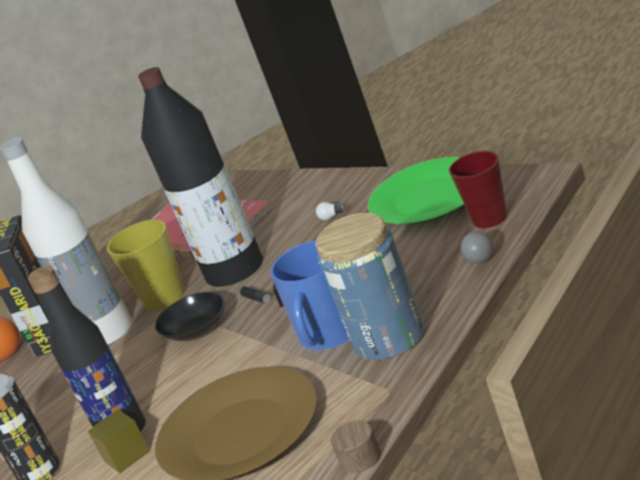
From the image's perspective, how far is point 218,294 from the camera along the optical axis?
161.6 centimetres

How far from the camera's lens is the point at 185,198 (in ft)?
5.312

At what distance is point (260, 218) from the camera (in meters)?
1.824

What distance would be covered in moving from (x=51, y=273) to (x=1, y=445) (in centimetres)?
21.1

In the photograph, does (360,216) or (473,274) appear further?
(473,274)

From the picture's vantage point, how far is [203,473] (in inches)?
51.93

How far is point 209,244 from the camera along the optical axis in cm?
165.2

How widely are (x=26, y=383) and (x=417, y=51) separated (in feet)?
10.771

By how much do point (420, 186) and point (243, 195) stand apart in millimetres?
318

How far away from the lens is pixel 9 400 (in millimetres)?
1371

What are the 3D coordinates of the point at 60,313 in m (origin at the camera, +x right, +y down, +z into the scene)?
(-0.291, 0.082, 1.369)

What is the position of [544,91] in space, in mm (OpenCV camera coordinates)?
(740, -490, 4028)

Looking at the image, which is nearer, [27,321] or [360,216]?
[360,216]

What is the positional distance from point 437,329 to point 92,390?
40.5cm

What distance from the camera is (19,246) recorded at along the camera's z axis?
1.648 meters

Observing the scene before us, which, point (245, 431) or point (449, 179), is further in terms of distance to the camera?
point (449, 179)

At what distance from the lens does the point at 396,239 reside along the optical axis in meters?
1.639
